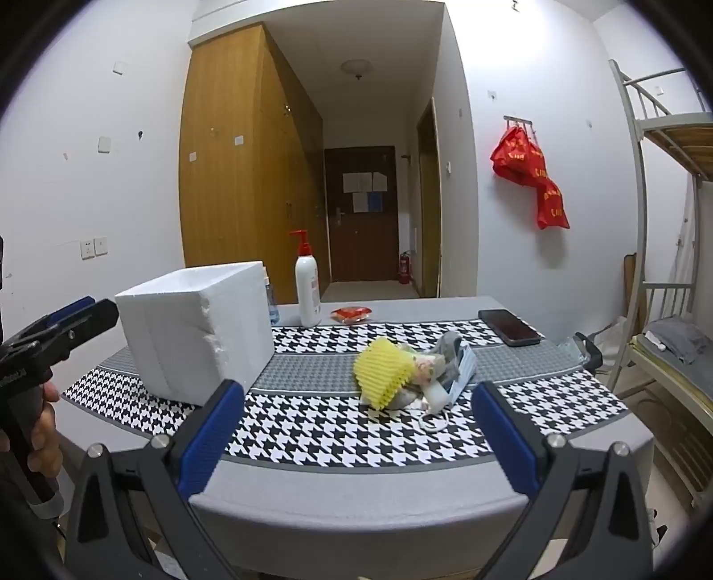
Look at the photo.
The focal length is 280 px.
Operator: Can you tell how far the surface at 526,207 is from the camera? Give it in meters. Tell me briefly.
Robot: Along the camera's viewing axis, the surface at 526,207 is 1.273m out.
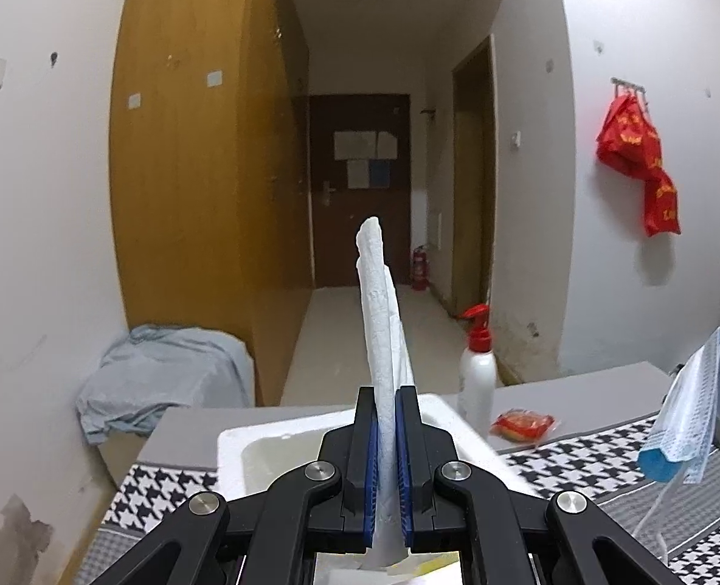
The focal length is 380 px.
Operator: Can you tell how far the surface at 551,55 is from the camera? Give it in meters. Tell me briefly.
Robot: Along the camera's viewing axis, the surface at 551,55 is 1.212m out.
